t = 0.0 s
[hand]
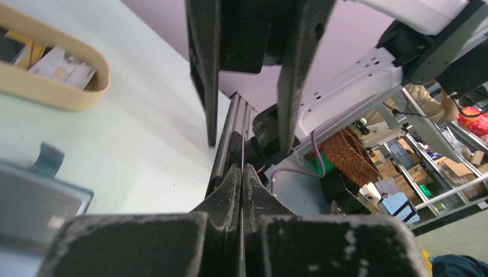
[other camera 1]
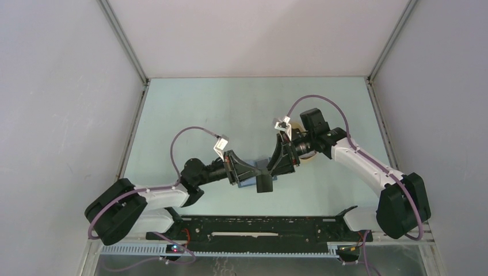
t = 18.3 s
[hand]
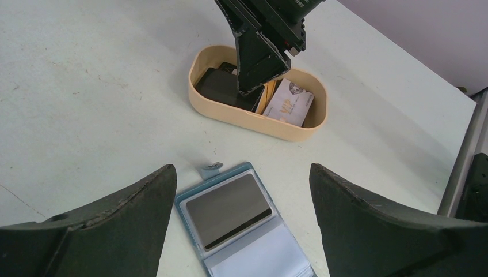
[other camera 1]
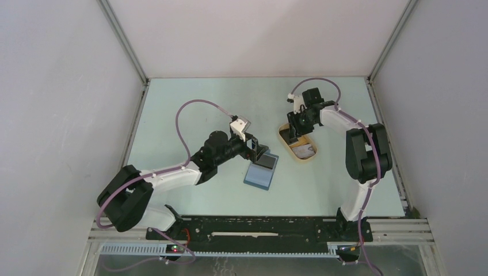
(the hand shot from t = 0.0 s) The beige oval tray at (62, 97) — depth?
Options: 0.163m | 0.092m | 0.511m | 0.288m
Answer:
0.288m
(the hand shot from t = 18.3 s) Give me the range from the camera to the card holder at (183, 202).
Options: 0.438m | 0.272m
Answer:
0.272m
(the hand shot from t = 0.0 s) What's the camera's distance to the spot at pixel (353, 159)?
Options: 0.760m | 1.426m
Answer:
0.760m
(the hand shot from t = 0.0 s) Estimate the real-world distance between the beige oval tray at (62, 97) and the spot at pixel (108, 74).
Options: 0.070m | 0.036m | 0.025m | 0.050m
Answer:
0.070m
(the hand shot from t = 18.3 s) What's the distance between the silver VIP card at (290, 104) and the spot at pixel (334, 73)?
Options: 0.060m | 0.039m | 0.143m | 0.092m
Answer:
0.143m
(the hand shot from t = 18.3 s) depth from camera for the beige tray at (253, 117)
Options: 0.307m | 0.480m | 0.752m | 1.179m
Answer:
0.307m
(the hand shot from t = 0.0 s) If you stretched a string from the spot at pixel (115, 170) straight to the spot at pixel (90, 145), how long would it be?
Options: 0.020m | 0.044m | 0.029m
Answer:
0.044m
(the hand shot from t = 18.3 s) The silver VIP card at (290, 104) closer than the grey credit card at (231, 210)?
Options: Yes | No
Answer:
No
